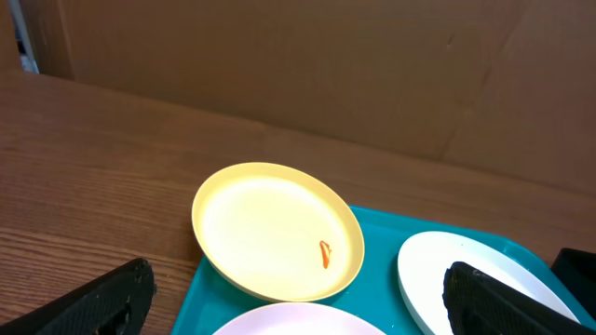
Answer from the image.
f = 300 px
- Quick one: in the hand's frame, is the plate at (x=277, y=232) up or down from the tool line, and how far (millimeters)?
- Down: 139 millimeters.
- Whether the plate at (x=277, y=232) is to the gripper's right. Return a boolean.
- False
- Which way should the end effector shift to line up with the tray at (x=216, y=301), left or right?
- Left.
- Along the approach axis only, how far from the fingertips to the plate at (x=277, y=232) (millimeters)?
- Approx. 199 millimeters.
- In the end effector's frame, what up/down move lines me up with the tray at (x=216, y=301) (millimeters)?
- Down: 144 millimeters.
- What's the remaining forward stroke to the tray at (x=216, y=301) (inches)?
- Approx. 4.3 inches.
